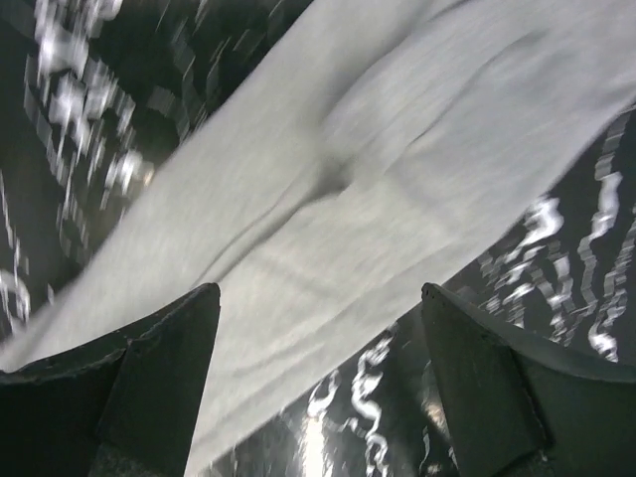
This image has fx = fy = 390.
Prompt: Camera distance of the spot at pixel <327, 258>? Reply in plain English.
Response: The depth is 11.6 in.

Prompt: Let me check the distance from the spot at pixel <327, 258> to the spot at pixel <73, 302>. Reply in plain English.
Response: About 7.7 in, straight-line.

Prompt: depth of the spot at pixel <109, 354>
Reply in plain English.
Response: Close to 3.2 in.

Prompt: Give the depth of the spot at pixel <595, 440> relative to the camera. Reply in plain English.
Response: It's about 2.3 in away.

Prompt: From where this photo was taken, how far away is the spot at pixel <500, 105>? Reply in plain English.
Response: It's roughly 10.9 in from the lens.

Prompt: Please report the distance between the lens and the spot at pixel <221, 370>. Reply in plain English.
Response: About 12.4 in.

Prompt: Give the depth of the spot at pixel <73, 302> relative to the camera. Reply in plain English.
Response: It's 11.5 in away.

